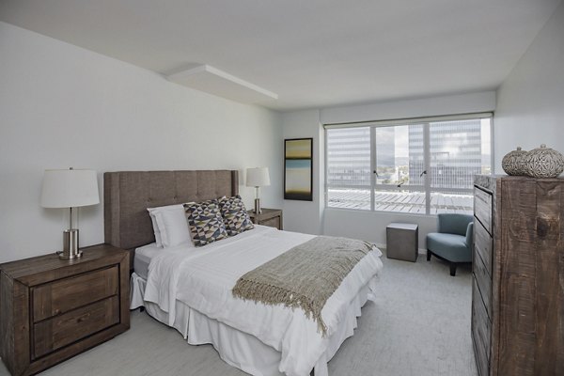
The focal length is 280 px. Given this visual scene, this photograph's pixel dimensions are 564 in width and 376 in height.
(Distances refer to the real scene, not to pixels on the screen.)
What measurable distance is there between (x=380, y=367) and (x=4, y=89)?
11.3ft

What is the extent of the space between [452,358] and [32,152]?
12.0 feet

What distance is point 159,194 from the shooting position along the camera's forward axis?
124 inches

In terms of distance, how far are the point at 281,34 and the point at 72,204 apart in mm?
2103

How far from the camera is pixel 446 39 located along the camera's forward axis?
2.43 m

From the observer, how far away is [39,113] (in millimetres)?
2340

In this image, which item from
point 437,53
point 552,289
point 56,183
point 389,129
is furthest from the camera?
point 389,129

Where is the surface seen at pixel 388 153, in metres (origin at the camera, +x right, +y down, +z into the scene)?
(1.85, -0.59, 4.93)

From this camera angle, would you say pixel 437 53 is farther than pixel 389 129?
No

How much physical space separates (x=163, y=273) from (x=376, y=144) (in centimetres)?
402

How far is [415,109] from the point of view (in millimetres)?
4527

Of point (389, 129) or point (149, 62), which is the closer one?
point (149, 62)

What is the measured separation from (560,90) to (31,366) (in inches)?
161

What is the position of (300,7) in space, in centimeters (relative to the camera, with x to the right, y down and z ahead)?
(12, -123, 193)

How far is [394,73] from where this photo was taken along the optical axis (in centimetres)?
329

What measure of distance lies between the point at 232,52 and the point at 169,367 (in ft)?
8.70

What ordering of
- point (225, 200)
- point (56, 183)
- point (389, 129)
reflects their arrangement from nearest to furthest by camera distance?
1. point (56, 183)
2. point (225, 200)
3. point (389, 129)

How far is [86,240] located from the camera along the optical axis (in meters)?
2.66

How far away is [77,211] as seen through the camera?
259 cm

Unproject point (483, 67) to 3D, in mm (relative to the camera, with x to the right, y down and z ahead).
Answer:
(2208, -1323, 3115)

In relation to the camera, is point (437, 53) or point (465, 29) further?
point (437, 53)

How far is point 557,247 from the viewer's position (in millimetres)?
1364

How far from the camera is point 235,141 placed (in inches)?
174
